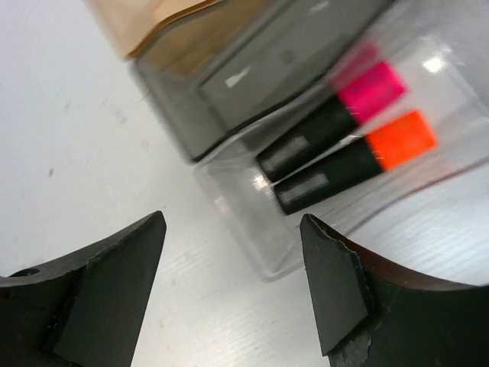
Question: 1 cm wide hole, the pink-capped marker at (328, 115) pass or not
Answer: no

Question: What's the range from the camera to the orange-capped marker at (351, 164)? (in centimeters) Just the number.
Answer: 18.6

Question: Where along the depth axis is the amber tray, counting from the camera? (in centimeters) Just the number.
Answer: 18.3

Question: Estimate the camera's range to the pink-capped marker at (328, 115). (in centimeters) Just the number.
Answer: 19.1

